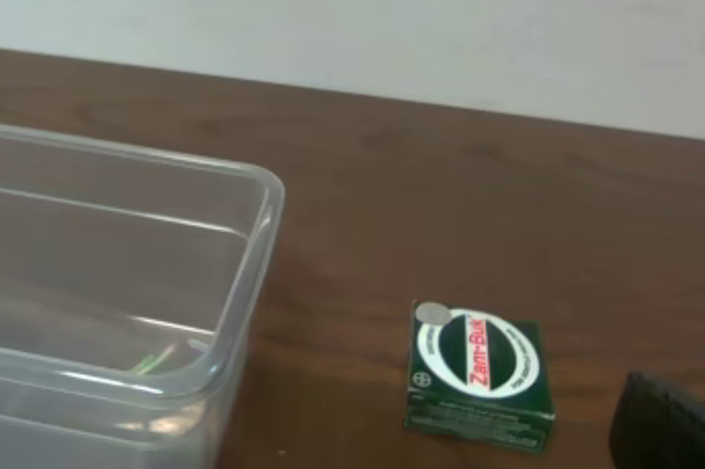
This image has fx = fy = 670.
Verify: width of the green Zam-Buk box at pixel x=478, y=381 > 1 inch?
yes
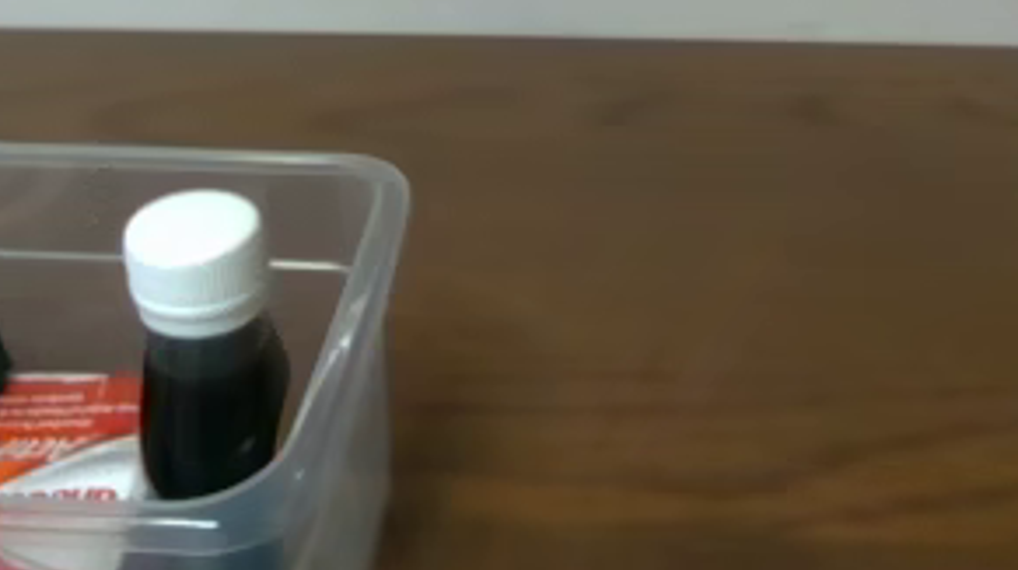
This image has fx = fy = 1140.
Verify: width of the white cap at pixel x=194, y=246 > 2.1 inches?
no
